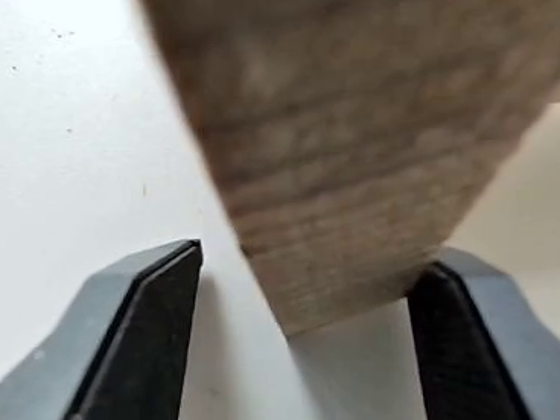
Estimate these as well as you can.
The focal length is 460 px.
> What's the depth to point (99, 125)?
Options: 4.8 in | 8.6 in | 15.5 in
4.8 in
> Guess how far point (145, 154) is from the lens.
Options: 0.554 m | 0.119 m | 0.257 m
0.119 m
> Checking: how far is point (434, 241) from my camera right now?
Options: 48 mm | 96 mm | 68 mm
68 mm
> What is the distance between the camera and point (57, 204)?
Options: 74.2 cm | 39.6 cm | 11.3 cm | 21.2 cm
11.3 cm
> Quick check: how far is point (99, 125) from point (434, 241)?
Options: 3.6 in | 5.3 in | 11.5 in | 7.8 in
3.6 in
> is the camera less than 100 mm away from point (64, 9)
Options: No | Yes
No
